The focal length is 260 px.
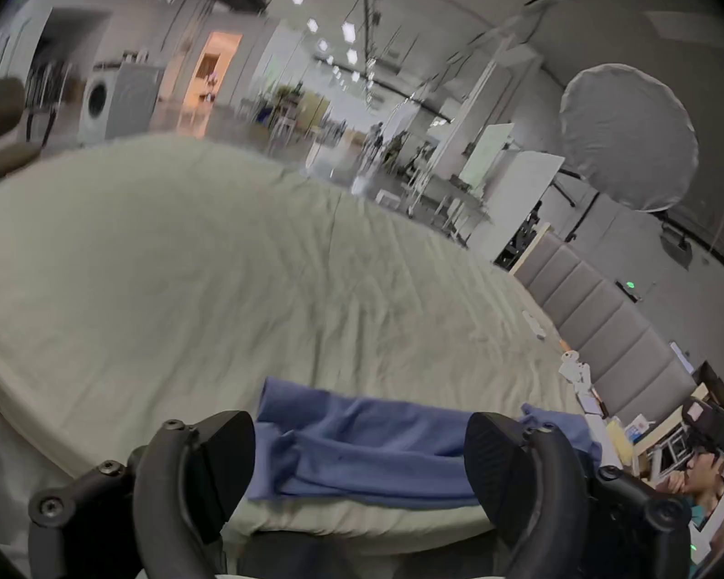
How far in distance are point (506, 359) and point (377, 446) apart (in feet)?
1.45

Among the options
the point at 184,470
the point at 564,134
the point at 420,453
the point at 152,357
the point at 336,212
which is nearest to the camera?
the point at 184,470

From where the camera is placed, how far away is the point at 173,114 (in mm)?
2742

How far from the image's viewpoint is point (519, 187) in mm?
2912

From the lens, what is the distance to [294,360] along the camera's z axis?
0.27 meters

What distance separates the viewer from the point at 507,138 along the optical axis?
3.29 metres

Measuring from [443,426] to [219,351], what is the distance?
26.6 centimetres

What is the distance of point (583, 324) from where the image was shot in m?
0.84

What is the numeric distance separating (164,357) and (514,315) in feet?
3.06

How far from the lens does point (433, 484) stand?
216mm

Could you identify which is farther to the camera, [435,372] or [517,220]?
[517,220]

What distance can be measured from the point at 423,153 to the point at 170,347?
730.9 centimetres

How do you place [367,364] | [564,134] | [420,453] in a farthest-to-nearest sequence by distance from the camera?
[564,134] > [367,364] > [420,453]

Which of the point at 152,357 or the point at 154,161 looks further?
the point at 154,161

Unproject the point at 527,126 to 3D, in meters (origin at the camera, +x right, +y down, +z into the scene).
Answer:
(4.004, -3.978, 4.654)

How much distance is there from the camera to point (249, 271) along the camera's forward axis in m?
0.35

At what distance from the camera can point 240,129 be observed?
3.33m

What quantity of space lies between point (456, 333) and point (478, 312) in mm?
190

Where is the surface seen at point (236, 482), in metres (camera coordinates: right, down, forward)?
(-0.048, 0.074, 0.074)

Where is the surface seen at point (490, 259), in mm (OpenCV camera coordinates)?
(1599, -375, 2967)

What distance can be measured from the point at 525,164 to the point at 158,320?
4.14m

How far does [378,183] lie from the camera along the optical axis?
4.24 metres
